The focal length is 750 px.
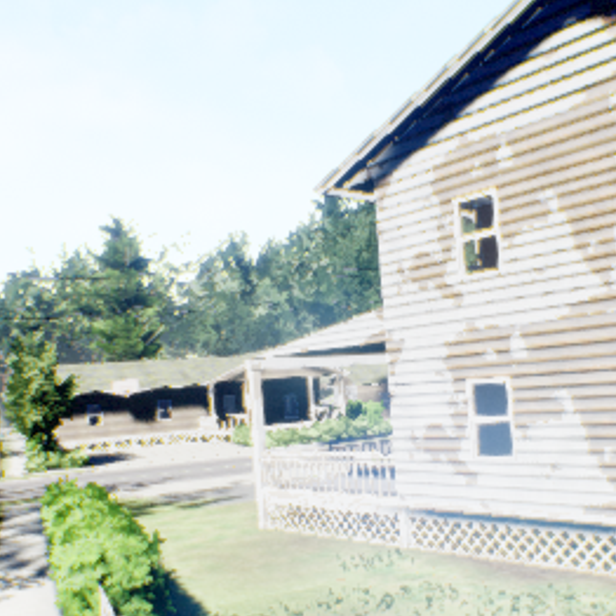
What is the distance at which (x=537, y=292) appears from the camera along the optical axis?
43.6 ft

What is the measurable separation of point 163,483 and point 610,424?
23.0 m

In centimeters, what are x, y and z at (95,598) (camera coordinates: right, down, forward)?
(-260, 361, 912)

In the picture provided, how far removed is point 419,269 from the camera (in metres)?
15.4

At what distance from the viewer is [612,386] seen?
1212 cm

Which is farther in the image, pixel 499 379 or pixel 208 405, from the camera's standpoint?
pixel 208 405

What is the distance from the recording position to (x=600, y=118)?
12.5 meters

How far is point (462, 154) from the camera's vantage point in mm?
14690

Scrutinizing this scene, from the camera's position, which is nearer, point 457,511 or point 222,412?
point 457,511

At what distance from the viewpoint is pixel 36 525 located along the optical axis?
73.4 feet

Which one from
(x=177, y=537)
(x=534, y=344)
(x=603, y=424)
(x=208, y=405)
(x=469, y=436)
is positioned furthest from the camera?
(x=208, y=405)

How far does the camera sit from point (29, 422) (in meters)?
41.0

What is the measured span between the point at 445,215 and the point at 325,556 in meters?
7.43

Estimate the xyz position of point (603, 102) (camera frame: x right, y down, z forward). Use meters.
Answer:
(4.89, -3.31, 12.50)

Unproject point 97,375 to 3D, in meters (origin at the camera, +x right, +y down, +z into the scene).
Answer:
(-15.76, 5.40, 58.10)

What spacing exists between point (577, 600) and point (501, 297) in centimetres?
559

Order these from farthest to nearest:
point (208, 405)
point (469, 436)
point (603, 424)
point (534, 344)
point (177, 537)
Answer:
1. point (208, 405)
2. point (177, 537)
3. point (469, 436)
4. point (534, 344)
5. point (603, 424)

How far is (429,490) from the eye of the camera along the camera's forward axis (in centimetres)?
1505

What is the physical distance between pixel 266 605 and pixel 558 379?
6335mm

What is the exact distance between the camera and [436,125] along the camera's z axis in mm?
15203

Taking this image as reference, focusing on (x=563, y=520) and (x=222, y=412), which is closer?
(x=563, y=520)

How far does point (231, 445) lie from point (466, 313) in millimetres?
39872

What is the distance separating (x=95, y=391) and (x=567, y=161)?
4661cm
